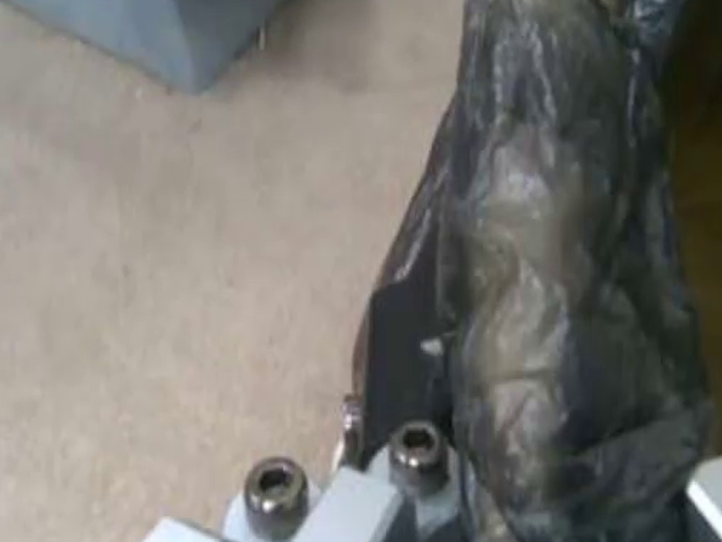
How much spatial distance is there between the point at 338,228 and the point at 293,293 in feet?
0.190

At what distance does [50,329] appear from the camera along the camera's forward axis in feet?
1.734

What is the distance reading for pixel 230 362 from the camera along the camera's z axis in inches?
19.75

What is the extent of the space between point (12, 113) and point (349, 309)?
0.370 m

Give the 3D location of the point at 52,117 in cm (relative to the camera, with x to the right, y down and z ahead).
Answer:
(-28.3, -10.5, 65.4)

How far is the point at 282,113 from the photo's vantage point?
63.2 centimetres

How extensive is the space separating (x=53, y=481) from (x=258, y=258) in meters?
0.185

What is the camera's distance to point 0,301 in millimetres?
546

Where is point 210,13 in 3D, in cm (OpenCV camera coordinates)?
(-12.8, -16.7, 61.2)

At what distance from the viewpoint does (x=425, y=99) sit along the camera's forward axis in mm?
625

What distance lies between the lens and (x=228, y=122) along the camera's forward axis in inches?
24.82

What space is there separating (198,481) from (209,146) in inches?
9.66

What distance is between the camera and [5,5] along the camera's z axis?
749 millimetres

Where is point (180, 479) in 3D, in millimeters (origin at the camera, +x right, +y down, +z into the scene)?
(-116, 102, 458)

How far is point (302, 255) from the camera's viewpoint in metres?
0.547

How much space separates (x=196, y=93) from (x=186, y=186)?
3.54 inches

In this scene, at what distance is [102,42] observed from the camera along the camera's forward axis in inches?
26.93
